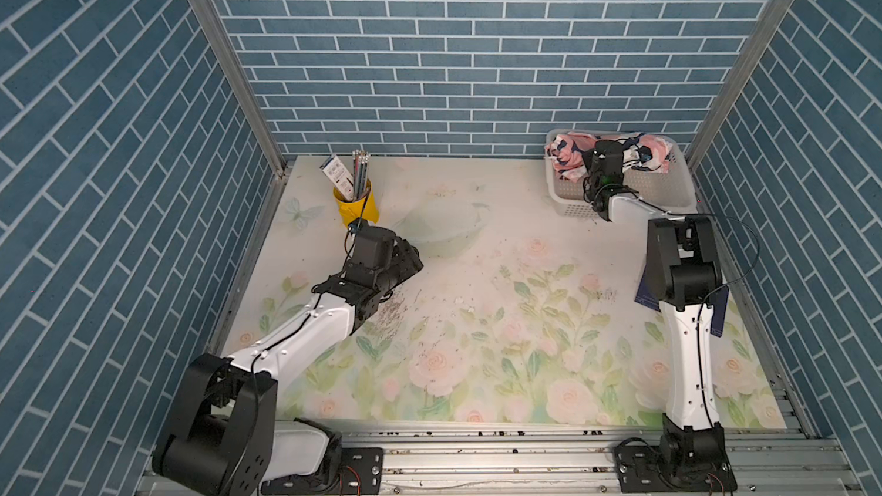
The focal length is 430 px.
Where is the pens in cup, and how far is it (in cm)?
(360, 160), 99.9 cm
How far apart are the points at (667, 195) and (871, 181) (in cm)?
43.4
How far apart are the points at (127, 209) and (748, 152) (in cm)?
127.2
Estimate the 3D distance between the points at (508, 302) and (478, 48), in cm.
57.9
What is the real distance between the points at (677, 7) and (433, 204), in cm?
72.1
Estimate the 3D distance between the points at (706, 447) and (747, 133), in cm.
71.8
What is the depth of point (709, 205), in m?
1.197
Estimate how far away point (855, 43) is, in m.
0.742
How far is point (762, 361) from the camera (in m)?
0.892
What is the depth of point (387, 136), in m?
1.196
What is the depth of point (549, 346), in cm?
90.0
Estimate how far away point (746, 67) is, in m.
1.019
